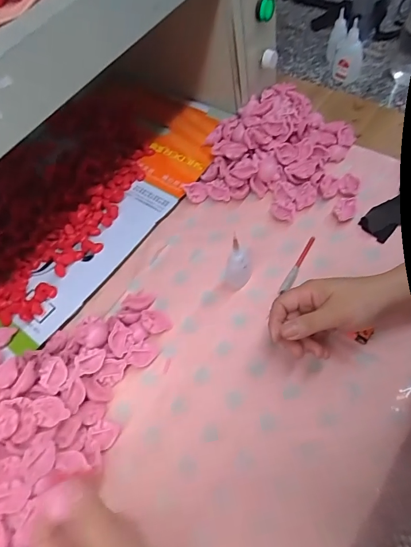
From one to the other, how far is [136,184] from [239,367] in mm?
299

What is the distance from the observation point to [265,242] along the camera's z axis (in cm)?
49.9

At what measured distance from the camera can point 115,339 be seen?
446mm

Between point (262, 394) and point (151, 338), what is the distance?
5.48 inches

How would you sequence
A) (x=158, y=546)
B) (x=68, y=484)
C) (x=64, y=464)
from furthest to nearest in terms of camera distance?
(x=64, y=464)
(x=158, y=546)
(x=68, y=484)

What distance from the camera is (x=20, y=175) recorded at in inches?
22.83

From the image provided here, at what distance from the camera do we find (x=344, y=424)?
0.391 meters

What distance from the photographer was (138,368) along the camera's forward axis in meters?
0.439

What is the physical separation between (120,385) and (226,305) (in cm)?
15.0

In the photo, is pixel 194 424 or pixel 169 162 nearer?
pixel 194 424

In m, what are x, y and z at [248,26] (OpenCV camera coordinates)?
(0.056, -0.320, 0.506)

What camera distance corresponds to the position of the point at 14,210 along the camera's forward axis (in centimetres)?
54.8

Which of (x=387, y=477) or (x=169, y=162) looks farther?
(x=169, y=162)

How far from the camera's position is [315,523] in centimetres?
35.4

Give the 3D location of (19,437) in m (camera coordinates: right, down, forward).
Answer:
(-0.179, 0.158, 0.376)

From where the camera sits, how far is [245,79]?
564 millimetres

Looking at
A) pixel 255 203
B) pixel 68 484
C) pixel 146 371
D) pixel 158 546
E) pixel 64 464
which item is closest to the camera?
pixel 68 484

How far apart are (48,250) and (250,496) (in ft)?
1.249

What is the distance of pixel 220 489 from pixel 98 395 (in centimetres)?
15.9

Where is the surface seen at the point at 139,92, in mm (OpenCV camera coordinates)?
(-98, -270, 580)

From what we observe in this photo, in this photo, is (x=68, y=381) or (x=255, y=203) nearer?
(x=68, y=381)

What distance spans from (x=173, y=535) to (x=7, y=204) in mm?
456

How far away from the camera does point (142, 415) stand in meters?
0.416
